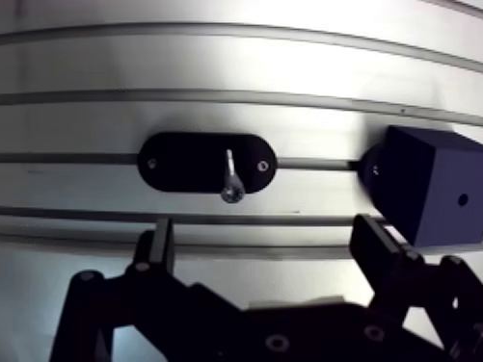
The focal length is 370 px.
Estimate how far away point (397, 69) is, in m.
0.255
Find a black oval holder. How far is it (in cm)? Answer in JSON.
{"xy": [177, 162], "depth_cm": 26.5}
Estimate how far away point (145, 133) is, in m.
0.276
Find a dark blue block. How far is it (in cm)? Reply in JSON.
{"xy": [429, 221], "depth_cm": 22.4}
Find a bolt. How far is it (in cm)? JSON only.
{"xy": [229, 178], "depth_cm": 23.9}
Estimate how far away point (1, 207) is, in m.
0.301
